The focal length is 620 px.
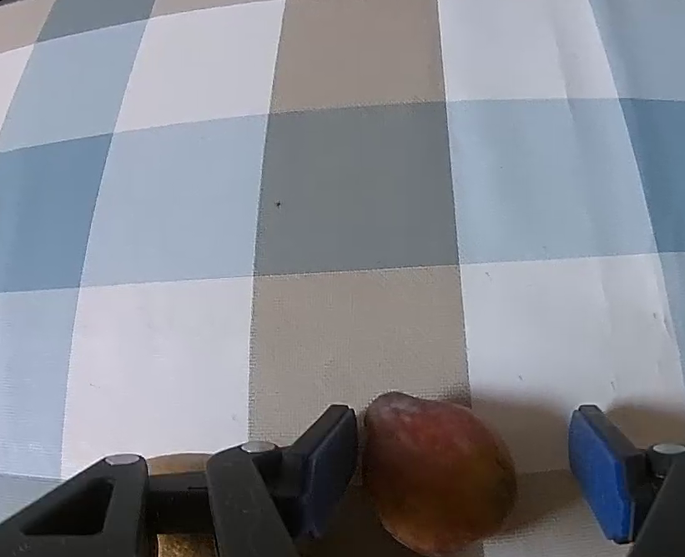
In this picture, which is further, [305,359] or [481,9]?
[481,9]

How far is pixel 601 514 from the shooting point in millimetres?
108

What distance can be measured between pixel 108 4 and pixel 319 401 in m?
0.216

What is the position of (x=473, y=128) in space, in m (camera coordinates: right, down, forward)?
(0.044, -0.052, 0.207)

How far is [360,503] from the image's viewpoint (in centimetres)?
16.2

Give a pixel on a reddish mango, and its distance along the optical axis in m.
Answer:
[440,482], 0.133 m

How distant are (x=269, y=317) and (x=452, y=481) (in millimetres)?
80

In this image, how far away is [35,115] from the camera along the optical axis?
241mm

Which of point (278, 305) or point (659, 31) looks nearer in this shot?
point (278, 305)

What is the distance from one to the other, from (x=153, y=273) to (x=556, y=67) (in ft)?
0.534

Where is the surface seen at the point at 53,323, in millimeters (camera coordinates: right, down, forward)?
(-101, 15, 199)

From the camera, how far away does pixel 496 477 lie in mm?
133

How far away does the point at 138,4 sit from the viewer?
26.1cm

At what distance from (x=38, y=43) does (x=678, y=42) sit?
290 mm

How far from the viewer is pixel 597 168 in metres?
0.195

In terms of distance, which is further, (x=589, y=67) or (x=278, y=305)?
(x=589, y=67)

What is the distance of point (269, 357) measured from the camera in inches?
7.23

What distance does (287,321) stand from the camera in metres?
0.187
